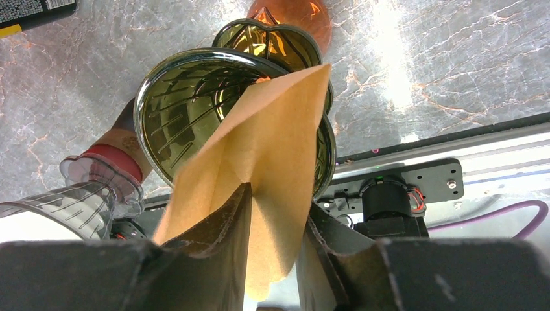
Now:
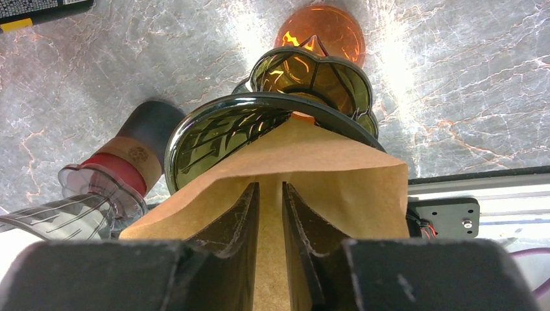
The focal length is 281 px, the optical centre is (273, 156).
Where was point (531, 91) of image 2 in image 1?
[492, 46]
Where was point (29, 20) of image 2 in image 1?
[18, 26]
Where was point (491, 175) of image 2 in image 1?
[470, 134]
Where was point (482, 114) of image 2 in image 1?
[450, 74]
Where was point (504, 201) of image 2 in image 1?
[484, 159]
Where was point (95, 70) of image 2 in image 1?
[87, 71]
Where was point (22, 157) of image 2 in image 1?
[30, 163]
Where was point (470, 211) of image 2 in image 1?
[453, 171]
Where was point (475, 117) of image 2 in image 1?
[443, 78]
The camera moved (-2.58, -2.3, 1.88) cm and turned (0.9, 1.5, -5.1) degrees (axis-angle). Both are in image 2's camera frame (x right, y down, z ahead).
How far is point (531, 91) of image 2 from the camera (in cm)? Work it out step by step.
Same point in image 1: (492, 46)
Lens distortion: small
Without the rotation = (492, 46) rotated by (-0.9, -1.5, 5.1) degrees = (488, 72)
Parallax in x = 488 - 531 = -43 px
Pixels from centre = 488 - 273 = 215 px
Depth = (focal length · move right - pixels from centre · move ahead) / parallax = (281 · (-2.58) - 215 · 1.88) / (-43) = (-724.98 - 404.2) / (-43) = -1129.18 / (-43) = 26.3 cm
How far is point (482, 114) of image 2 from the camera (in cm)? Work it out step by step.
Same point in image 1: (450, 74)
Lens distortion: small
Without the rotation = (450, 74) rotated by (-0.9, -1.5, 5.1) degrees = (445, 95)
Parallax in x = 445 - 482 = -37 px
Pixels from centre = 445 - 273 = 172 px
Depth = (focal length · move right - pixels from centre · move ahead) / parallax = (281 · (-2.58) - 172 · 1.88) / (-37) = (-724.98 - 323.36) / (-37) = -1048.34 / (-37) = 28.3 cm
